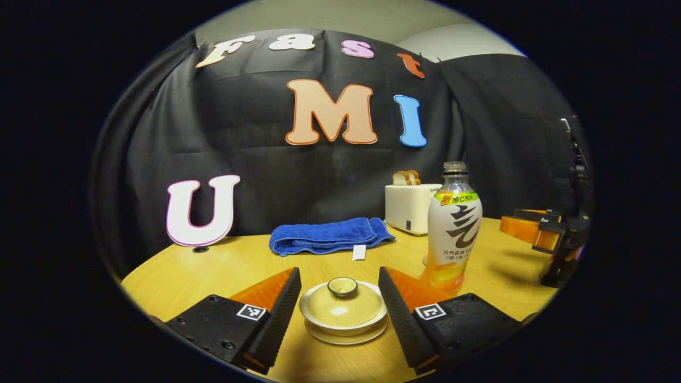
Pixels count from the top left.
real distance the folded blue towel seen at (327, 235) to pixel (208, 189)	56.5 centimetres
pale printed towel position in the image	pale printed towel not found
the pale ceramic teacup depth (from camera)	10.7 centimetres
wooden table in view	yes
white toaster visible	yes
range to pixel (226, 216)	52.0 centimetres
